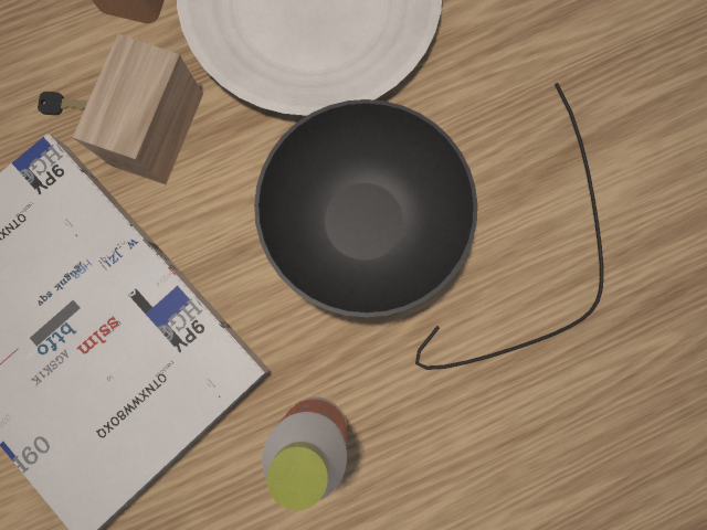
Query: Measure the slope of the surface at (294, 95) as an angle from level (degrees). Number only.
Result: 21
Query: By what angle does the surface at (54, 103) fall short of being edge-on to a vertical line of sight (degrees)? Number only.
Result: 89
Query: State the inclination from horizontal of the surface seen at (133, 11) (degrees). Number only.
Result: 90
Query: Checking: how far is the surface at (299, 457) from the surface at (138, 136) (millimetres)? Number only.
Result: 243
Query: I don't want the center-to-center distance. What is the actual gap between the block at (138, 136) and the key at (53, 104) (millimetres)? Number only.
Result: 34
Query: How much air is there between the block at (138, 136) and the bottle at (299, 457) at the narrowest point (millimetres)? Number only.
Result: 201
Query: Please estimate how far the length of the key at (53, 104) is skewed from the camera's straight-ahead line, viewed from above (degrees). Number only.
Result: 90
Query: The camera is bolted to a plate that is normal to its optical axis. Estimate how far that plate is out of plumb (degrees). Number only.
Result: 82
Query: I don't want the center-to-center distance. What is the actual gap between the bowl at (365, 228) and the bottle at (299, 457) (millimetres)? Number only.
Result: 62
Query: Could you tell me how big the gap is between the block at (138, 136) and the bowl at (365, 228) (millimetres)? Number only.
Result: 82
